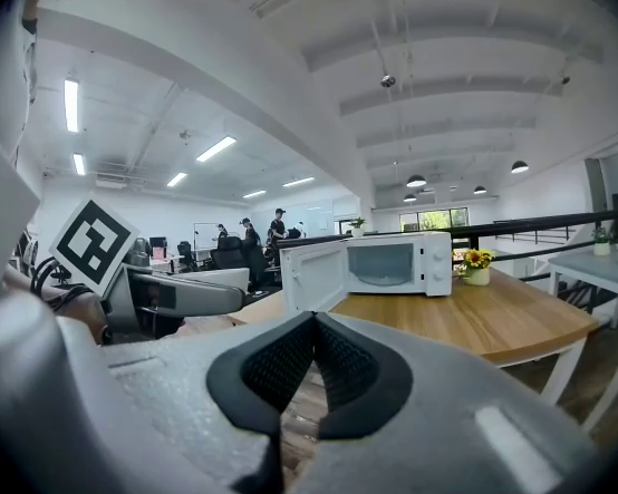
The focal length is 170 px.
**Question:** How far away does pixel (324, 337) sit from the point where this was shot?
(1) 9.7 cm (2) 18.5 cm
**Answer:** 1

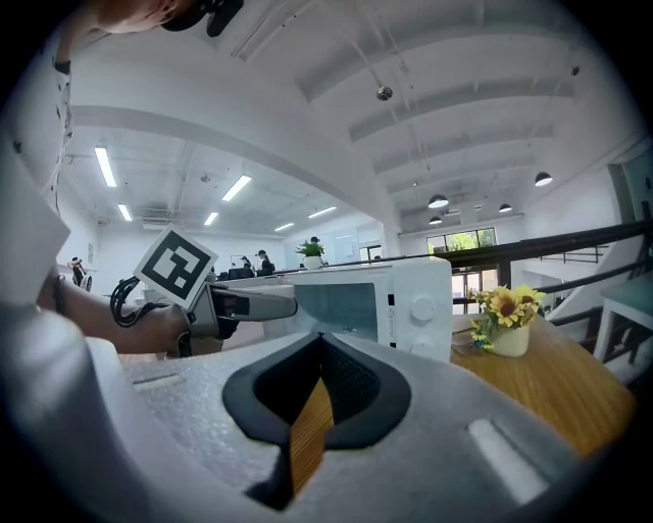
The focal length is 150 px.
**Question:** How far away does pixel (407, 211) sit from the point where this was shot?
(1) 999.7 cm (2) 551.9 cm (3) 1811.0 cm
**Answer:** 2

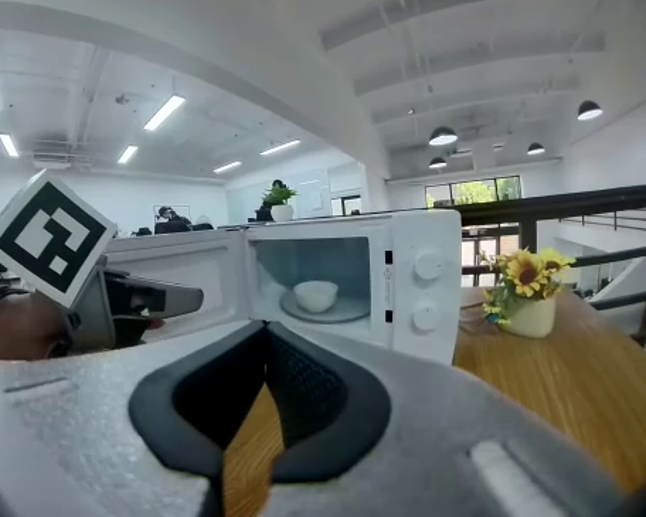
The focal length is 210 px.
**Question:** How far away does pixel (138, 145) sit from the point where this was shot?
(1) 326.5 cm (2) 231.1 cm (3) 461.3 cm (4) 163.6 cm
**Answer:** 1

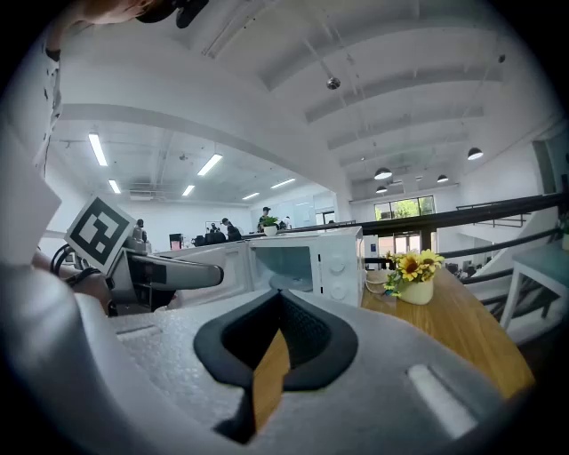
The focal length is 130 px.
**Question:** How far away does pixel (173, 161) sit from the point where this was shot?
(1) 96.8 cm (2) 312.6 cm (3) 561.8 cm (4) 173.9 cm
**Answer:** 2

